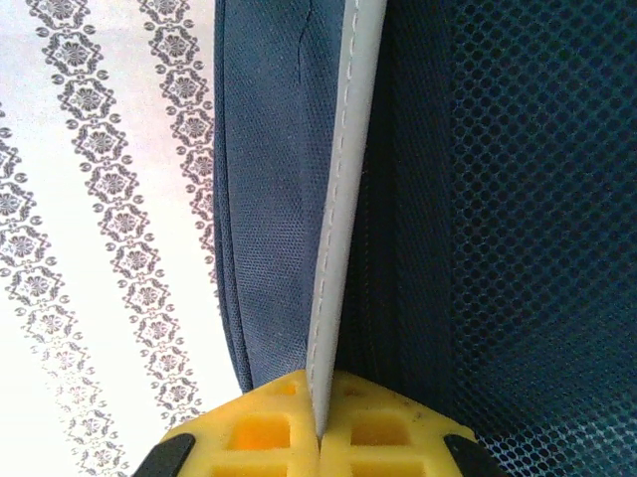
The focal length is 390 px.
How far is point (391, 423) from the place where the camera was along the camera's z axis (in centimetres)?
7.1

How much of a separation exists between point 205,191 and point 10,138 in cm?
26.2

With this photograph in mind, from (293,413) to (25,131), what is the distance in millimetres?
625

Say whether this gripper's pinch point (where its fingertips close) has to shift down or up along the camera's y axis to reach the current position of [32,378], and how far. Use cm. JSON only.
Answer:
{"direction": "down", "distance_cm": 16.3}

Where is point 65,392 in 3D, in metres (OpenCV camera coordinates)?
(-0.383, 0.226, 0.586)

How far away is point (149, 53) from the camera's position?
570 mm

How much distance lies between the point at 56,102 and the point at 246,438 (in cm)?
62.0

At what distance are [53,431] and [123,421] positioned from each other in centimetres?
9.6

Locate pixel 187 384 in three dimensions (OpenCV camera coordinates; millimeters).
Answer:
(-222, 240, 660)

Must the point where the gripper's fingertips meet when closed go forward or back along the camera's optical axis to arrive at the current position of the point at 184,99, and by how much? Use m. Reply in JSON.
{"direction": "forward", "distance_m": 0.505}

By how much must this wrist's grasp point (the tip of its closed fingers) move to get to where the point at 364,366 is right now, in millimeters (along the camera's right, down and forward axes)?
(10, -8, -7)

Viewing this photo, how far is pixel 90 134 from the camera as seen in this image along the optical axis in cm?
55.4

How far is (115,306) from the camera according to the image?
0.60 metres

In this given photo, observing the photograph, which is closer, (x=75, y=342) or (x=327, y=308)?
(x=327, y=308)

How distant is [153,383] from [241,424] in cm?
65.4

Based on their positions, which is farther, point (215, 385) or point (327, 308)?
point (215, 385)

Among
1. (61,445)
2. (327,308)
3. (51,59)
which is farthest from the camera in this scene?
(61,445)

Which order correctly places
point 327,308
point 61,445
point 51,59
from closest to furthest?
point 327,308 → point 51,59 → point 61,445

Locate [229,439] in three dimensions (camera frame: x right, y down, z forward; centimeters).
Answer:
(-1.5, 3.4, 6.7)

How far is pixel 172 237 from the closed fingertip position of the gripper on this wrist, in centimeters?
57.7

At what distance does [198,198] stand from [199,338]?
0.772 feet

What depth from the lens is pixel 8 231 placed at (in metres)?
0.53

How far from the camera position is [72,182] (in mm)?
553

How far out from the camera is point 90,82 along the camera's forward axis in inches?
21.43

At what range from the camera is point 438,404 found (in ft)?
0.28

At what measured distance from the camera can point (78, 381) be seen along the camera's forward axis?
0.59 meters
